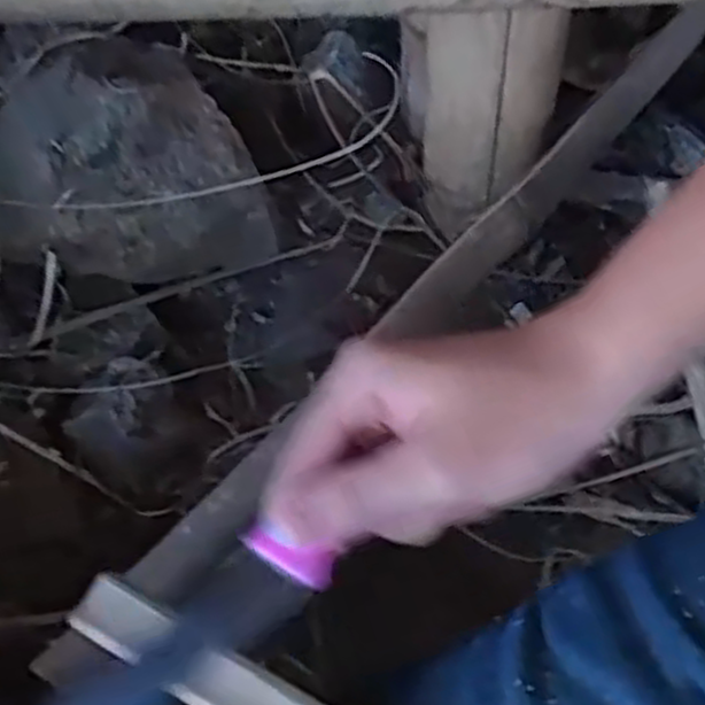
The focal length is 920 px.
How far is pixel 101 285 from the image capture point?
56.3cm

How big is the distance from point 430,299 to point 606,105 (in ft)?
0.59

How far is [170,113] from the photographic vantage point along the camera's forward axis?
532 mm

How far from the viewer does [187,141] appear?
529 mm

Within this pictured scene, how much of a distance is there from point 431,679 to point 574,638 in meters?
0.05

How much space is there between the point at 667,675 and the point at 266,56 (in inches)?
20.60

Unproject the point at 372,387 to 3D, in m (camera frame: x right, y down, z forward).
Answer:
(0.007, 0.011, 0.298)

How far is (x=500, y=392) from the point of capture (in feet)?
0.93

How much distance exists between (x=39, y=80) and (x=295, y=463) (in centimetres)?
36.4

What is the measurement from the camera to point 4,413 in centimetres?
50.5

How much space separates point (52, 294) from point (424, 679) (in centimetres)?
34.1

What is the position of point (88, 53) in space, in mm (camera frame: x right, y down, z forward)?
(-157, -178, 542)

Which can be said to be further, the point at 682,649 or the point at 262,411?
the point at 262,411

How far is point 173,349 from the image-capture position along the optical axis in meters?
0.56

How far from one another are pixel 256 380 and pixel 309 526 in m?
0.26

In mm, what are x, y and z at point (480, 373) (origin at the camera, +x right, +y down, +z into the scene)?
(40, 7, 287)

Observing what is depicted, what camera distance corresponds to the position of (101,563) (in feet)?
1.60

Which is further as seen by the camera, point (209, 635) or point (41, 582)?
point (41, 582)

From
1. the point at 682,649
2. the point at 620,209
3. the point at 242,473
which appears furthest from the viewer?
the point at 620,209

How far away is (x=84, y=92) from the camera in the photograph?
1.739 ft

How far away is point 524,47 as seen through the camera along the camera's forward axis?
46.3cm

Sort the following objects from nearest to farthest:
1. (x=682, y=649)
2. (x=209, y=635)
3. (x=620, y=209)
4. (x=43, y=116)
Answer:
1. (x=682, y=649)
2. (x=209, y=635)
3. (x=43, y=116)
4. (x=620, y=209)

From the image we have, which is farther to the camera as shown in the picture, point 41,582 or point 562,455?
point 41,582
